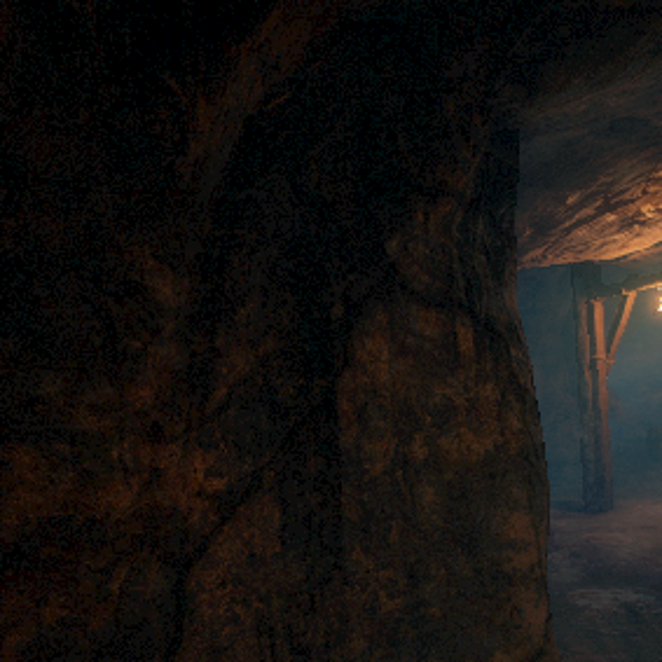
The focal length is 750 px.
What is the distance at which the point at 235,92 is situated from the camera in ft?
10.4

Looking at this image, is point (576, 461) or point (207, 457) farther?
point (576, 461)

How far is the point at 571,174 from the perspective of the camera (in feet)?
32.2

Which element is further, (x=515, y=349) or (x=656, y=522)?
(x=656, y=522)

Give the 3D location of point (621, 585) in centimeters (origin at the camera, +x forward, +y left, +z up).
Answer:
(919, -359, -319)

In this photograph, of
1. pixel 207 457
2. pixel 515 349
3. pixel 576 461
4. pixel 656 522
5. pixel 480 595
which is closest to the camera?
pixel 207 457

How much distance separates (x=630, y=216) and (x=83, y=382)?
10.3m

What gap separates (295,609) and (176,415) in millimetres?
1488

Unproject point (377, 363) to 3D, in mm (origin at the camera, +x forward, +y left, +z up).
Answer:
(4434, -259, -215)

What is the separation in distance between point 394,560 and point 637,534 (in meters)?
9.13

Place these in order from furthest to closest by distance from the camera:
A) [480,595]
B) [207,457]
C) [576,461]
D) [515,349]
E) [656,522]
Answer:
[576,461] > [656,522] > [515,349] > [480,595] > [207,457]

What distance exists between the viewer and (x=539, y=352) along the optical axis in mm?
21131

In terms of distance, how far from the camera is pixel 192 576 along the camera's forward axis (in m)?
3.50

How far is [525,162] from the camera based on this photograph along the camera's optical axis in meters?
9.23

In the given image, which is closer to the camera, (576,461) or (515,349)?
(515,349)

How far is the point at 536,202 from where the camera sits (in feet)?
33.7

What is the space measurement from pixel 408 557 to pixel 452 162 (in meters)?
2.31

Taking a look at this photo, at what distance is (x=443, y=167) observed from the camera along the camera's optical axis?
453cm

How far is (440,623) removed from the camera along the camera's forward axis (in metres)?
4.58

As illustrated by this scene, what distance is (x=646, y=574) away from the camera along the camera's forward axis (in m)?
9.91

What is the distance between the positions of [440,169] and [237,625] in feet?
9.10

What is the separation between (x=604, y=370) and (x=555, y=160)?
21.1 ft

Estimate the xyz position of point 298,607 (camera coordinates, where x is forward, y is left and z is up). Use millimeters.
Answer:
(4102, 187, -1591)
